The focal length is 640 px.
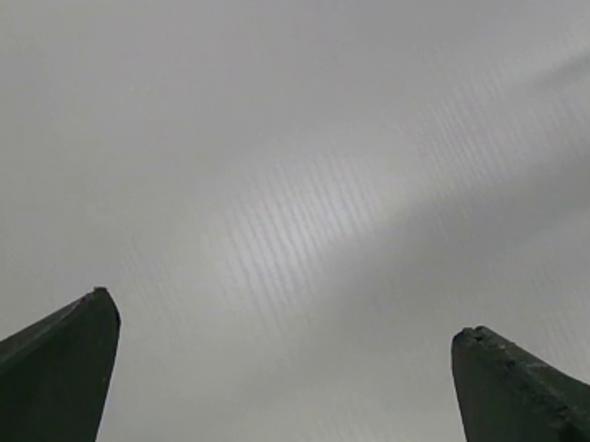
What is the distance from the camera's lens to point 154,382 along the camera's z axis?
35.8 cm

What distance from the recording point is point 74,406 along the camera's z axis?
0.128m

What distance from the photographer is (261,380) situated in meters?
0.348

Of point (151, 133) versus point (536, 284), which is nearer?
point (536, 284)

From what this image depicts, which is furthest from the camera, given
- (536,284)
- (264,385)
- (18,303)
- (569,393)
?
(18,303)

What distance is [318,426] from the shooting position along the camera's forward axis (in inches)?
13.51

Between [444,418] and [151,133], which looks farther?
[151,133]

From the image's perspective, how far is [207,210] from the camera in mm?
353

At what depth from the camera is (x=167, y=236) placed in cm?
35.7

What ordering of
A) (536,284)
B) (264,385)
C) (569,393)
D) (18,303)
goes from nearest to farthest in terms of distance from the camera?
(569,393), (536,284), (264,385), (18,303)

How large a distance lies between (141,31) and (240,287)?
15.0 cm

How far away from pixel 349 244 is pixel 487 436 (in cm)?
22.4

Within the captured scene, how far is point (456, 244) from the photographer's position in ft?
1.089

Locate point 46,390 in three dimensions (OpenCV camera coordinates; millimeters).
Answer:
(-45, 31, 114)

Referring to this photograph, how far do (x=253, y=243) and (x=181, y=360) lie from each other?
78 millimetres

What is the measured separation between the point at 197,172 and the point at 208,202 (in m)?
0.017

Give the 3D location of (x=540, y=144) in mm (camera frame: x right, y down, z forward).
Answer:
(124, -38, 325)

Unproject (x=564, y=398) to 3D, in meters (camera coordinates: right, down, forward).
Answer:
(0.040, 0.027, 0.094)

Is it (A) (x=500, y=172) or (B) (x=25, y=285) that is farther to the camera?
(B) (x=25, y=285)

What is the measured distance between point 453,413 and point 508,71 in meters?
0.179

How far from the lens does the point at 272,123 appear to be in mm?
347

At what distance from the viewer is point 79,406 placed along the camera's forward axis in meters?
0.130
